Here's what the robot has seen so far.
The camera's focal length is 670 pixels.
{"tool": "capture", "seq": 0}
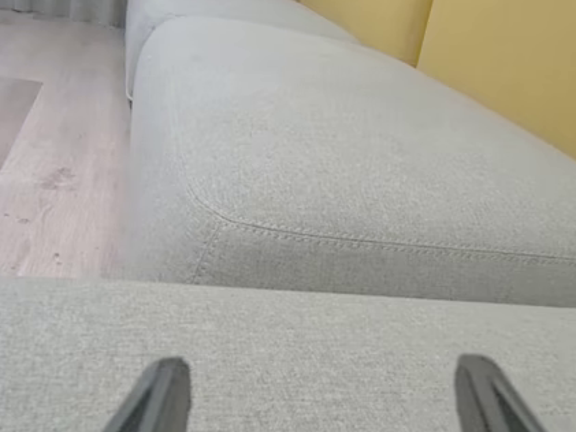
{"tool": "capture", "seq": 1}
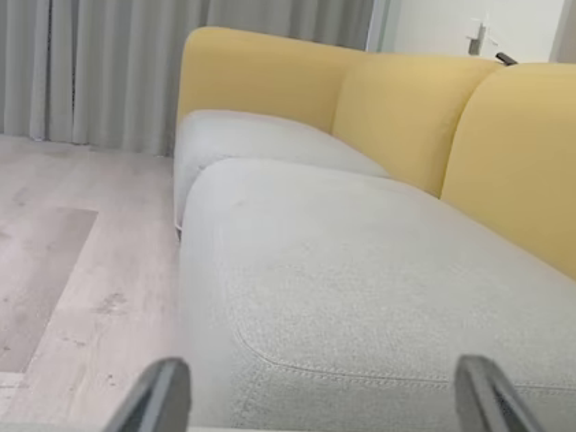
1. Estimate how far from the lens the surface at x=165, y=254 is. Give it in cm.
191.4 centimetres
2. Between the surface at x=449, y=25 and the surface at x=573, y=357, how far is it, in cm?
212.0 centimetres
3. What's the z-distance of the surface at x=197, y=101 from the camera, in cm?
296.5 centimetres
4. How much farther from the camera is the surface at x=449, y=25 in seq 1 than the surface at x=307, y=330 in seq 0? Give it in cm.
227.8 centimetres
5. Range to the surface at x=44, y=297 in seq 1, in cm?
147.5 centimetres
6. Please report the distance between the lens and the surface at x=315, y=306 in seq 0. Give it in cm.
32.3 centimetres
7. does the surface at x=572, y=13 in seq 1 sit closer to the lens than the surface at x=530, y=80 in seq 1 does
No
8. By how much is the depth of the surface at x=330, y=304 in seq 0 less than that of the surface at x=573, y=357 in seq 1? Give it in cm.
31.5 centimetres
